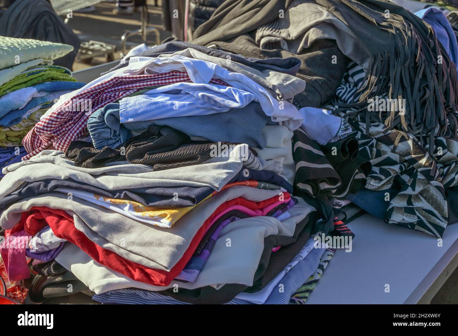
Query: Before I go further, how long is the red folded sweater near 114,259? No need to be exact.
Result: 44 centimetres.
